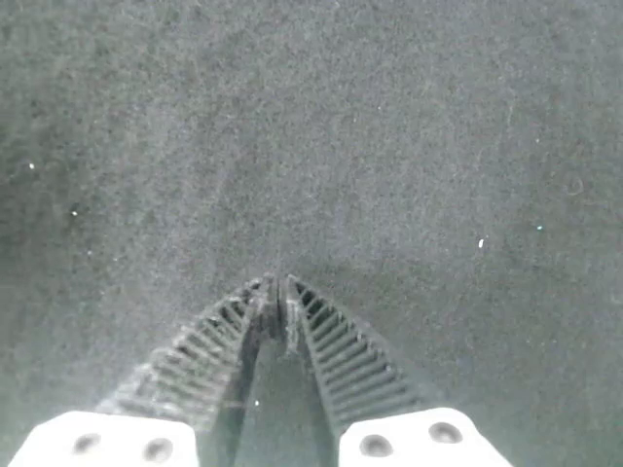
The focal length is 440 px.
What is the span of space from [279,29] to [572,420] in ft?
0.56

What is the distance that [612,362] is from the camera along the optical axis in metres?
0.16

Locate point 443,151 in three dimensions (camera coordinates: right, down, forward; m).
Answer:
(0.049, -0.026, 0.157)

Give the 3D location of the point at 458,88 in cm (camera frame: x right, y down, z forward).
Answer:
(5.4, -4.9, 15.9)

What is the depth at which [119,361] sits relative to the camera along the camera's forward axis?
145 millimetres

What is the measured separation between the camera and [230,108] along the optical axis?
15.3 cm

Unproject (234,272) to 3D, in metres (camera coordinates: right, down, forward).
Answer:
(-0.024, 0.016, 0.149)

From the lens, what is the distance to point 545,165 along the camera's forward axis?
15.9 centimetres

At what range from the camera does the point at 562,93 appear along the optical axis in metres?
0.16

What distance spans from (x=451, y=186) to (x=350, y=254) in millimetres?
43

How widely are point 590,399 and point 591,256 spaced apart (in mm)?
50

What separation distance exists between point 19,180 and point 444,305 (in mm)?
149

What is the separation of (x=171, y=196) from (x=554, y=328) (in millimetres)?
140

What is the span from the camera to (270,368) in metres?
0.14

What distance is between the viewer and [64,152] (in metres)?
0.15

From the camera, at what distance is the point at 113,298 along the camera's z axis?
0.15 m

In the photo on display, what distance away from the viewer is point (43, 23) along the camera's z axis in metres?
0.15

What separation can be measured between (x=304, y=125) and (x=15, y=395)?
0.13 metres
